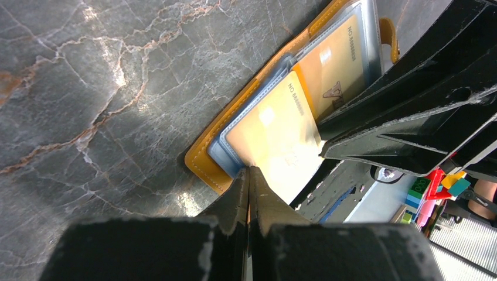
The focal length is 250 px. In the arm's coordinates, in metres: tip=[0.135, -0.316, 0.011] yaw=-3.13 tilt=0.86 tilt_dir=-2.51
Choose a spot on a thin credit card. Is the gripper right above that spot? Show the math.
Thin credit card: at (273, 139)
Going straight down, the gripper lands at: (241, 168)
Error right in the picture ≈ 0.016 m
Error up in the picture ≈ 0.018 m
Picture right, in the arm's axes = (cos(yaw), sin(yaw)) = (cos(-3.13), sin(-3.13)) = (-1.000, -0.012)
Picture up, in the arm's axes = (-sin(yaw), cos(yaw)) = (0.012, -1.000)
Move = error right × picture right + error up × picture up = 0.016 × (-1.000, -0.012) + 0.018 × (0.012, -1.000) = (-0.016, -0.018) m
Target = tip + move = (0.135, -0.316) + (-0.016, -0.018) = (0.119, -0.334) m
Distance to move = √((-0.016)² + (-0.018)²) = 0.024 m
Lined up (within 0.02 m)? 0.024 ≥ 0.02, so no
